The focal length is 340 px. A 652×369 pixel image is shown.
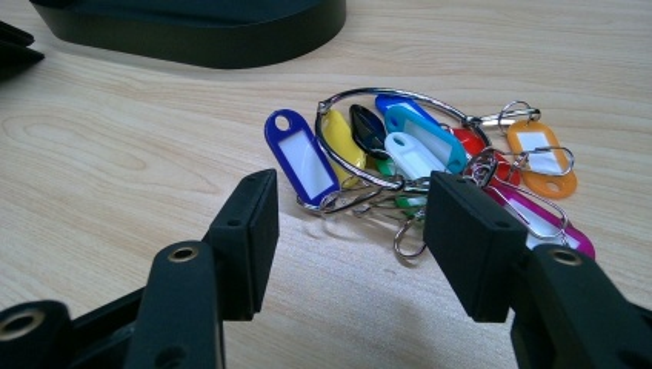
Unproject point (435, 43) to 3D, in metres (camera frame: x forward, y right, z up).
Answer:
(0.238, 0.079, 0.100)

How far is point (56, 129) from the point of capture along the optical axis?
207mm

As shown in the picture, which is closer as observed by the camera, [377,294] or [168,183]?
[377,294]

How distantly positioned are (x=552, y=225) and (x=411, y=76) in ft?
0.411

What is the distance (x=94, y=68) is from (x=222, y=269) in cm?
26.0

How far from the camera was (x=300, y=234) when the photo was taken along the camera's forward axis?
0.144m

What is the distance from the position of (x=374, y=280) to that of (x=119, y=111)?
0.634 ft

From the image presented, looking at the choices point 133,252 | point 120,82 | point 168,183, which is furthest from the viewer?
point 120,82

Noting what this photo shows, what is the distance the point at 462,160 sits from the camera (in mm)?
145

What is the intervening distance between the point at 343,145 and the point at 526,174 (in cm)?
8.4

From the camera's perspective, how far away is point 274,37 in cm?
22.2

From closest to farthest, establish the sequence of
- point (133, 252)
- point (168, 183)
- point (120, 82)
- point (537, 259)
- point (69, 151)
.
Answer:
point (537, 259)
point (133, 252)
point (168, 183)
point (69, 151)
point (120, 82)

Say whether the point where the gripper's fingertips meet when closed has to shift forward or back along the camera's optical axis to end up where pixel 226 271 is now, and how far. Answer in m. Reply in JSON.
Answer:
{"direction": "back", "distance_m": 0.040}

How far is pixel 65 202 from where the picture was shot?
167 mm

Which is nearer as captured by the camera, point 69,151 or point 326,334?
point 326,334

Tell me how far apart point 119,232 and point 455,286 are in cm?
14.4

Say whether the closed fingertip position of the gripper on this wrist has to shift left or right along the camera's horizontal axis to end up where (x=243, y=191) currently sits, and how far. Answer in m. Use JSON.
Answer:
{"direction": "left", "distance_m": 0.031}

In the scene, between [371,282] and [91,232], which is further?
[91,232]

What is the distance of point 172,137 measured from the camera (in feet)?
0.633

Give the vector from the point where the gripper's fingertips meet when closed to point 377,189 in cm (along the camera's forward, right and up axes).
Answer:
(1.9, 1.2, 0.4)

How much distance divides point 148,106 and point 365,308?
18.5 cm

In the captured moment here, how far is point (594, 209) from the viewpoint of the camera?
0.141 metres

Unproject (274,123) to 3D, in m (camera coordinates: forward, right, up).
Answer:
(0.142, -0.022, 0.026)

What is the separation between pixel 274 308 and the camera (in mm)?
124

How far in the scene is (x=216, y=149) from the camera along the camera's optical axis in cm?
18.3

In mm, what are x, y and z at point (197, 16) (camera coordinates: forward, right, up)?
(303, -116, 153)

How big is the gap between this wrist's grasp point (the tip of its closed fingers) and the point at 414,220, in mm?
39
